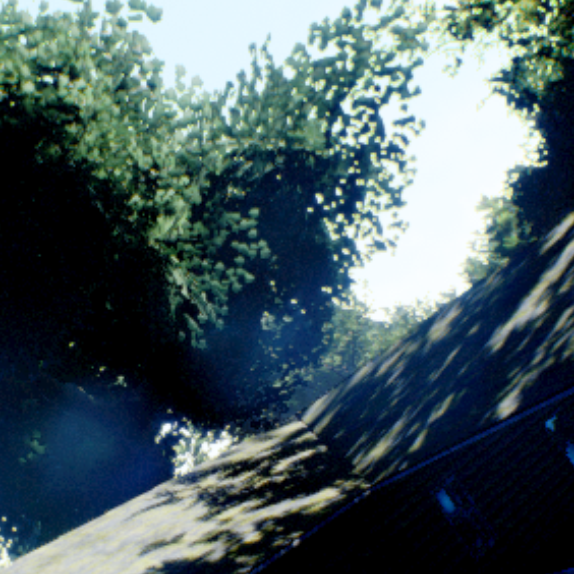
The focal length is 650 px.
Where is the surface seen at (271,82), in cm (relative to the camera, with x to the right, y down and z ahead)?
(-73, -670, 2374)

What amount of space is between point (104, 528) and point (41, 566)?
177 centimetres

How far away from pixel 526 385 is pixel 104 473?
18.5m

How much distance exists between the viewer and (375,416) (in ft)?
44.2

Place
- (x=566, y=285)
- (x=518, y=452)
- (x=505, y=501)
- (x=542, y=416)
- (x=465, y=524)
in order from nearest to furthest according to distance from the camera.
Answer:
1. (x=566, y=285)
2. (x=505, y=501)
3. (x=518, y=452)
4. (x=542, y=416)
5. (x=465, y=524)

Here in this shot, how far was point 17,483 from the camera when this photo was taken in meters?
25.0

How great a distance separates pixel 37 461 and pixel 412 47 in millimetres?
19923

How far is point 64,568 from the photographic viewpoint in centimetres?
1102

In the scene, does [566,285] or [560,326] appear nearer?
[560,326]

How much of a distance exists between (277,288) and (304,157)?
16.8ft

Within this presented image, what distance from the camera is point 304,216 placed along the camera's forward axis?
27.2m

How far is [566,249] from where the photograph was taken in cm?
1249

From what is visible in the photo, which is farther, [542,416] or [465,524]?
[465,524]

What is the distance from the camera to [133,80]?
21.0 m

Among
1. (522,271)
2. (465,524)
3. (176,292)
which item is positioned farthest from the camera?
(465,524)

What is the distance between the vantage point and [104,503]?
2307cm

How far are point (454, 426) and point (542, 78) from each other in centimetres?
8298

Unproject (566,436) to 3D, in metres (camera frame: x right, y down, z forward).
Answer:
(7.87, 4.45, 19.79)

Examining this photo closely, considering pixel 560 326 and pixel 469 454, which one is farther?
pixel 469 454

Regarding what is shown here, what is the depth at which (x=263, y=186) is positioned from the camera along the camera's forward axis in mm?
24476

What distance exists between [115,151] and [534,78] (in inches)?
2743

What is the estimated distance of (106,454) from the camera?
24955 millimetres

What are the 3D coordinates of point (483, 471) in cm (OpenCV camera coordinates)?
(423, 413, 1473)
